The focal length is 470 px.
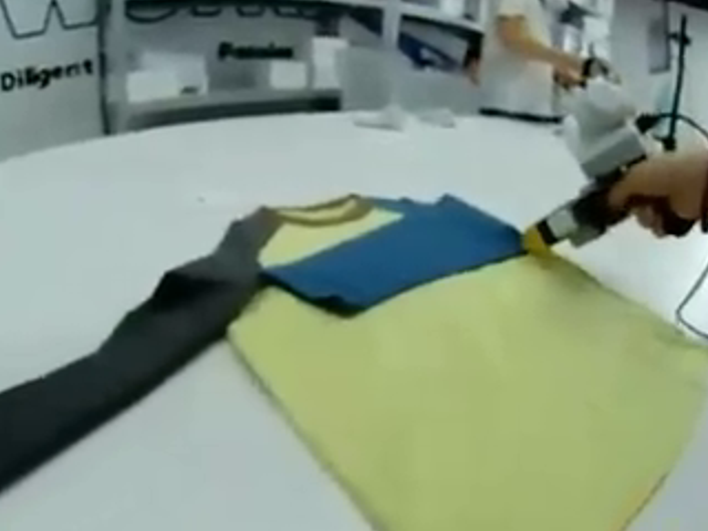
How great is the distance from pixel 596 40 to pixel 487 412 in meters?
5.612

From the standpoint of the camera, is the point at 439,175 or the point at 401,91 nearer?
the point at 439,175

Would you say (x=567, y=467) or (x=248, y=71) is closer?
(x=567, y=467)

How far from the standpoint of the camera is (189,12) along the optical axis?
2.364 m

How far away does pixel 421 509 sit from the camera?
0.192 metres

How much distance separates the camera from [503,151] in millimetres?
1019

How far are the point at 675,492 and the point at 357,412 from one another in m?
0.201

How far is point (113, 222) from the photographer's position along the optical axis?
1.557ft

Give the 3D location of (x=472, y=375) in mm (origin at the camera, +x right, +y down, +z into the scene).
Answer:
(76, 67, 286)

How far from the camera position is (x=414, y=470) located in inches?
8.39

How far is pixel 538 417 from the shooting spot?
0.836 feet

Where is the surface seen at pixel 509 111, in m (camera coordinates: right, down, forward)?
(0.622, -0.621, 1.732)

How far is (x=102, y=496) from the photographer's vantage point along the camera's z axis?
0.175 meters

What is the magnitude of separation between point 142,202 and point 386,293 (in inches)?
13.63

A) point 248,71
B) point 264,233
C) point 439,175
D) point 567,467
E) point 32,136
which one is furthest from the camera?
point 248,71

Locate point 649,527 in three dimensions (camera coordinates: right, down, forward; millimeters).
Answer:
(162, 127, 183)

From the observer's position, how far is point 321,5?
2.783m

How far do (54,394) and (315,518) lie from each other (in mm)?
166

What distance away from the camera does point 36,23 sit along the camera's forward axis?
1.838m

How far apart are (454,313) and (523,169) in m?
0.636

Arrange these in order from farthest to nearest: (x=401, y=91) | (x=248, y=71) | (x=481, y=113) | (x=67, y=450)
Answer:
(x=248, y=71) → (x=481, y=113) → (x=401, y=91) → (x=67, y=450)

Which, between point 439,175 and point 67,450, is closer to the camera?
point 67,450

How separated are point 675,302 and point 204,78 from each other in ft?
7.766
